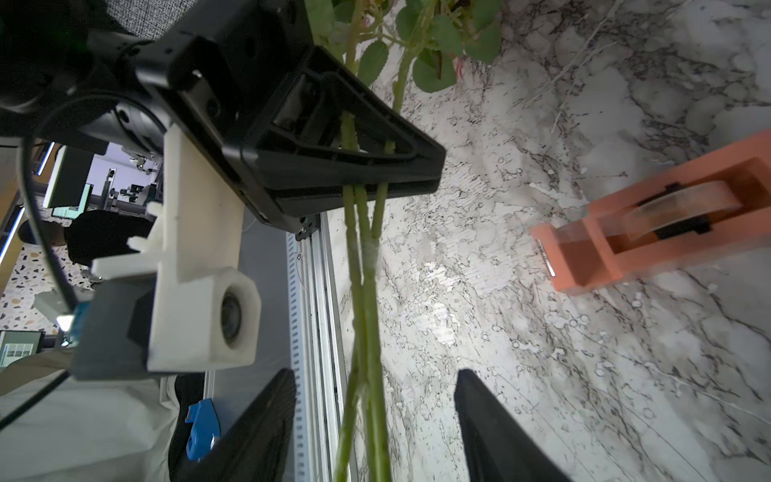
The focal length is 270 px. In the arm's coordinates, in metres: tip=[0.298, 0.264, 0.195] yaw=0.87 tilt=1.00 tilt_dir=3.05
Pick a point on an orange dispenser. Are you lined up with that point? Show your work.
Orange dispenser: at (694, 215)
Spot straight below the gripper: (389, 385)
Error right in the picture: about 0.107 m
Error up in the picture: about 0.073 m
Picture right, in the arm's axes = (cos(yaw), sin(yaw)) = (cos(0.87), sin(0.87)) = (0.645, 0.764)
Picture up, in the arm's axes = (-sin(yaw), cos(yaw)) = (-0.764, 0.645)
Move = error right * picture right + error up * picture up = 0.107 * (0.645, 0.764) + 0.073 * (-0.764, 0.645) = (0.013, 0.129) m
Target = tip + move = (0.298, 0.264) + (0.013, 0.129) = (0.311, 0.393) m
Distance to move = sqrt(0.013^2 + 0.129^2) = 0.130 m
Lined up (within 0.02 m)? 0.130 >= 0.02, so no
